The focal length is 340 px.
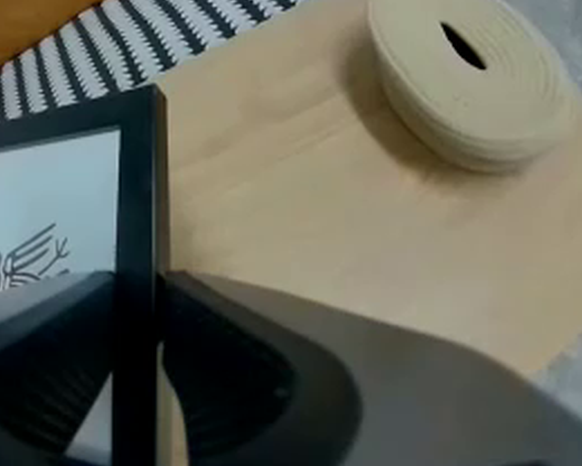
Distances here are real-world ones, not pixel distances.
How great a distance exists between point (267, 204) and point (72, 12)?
0.709 m

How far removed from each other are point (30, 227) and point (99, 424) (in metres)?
0.083

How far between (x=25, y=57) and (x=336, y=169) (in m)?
0.776

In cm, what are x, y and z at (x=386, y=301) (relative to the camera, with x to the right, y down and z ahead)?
(8.5, 6.1, 33.5)

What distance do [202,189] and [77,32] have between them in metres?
0.583

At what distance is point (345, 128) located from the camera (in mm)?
382

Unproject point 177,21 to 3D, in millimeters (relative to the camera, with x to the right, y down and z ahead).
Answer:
(-196, -410, 549)

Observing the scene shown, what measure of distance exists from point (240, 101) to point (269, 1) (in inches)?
12.45

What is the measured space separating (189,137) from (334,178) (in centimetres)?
17.5

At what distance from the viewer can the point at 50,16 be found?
21.30 inches

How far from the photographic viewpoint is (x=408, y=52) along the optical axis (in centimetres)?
29.2

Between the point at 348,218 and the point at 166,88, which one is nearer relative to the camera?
the point at 348,218

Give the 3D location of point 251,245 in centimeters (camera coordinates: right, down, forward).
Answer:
(-3.8, 1.3, 35.2)

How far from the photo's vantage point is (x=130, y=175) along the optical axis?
11.4 centimetres

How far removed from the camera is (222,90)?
406 mm

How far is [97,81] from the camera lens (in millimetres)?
526

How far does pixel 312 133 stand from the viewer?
38.2 centimetres

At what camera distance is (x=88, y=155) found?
11.3cm

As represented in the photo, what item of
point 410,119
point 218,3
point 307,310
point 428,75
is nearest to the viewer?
point 307,310

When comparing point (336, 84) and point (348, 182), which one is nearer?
point (348, 182)

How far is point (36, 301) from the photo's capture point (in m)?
0.075

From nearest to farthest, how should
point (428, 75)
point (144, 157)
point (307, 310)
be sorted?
point (307, 310) < point (144, 157) < point (428, 75)

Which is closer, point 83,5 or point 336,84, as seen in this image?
point 336,84
